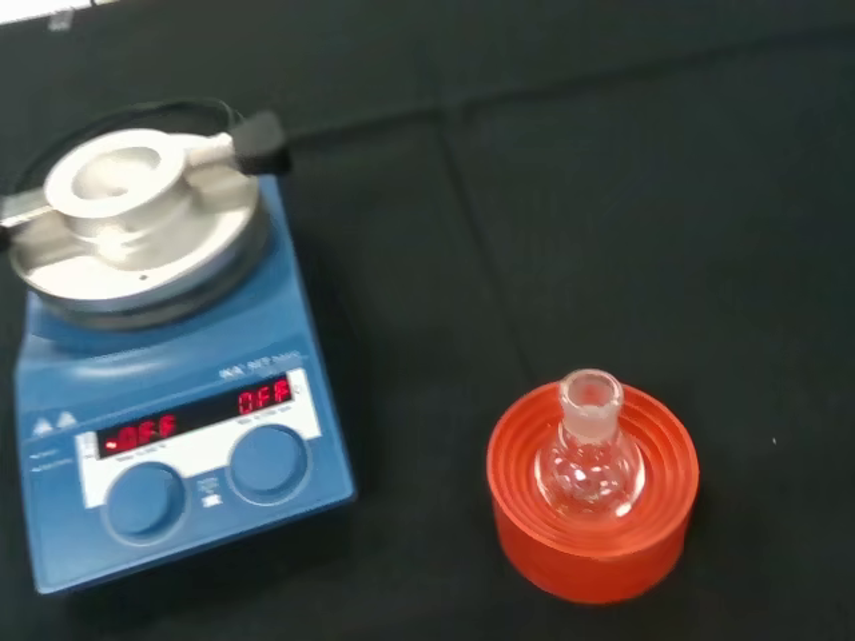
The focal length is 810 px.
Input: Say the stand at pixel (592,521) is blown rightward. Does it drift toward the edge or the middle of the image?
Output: the edge
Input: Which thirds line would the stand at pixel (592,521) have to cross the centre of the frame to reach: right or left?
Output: left
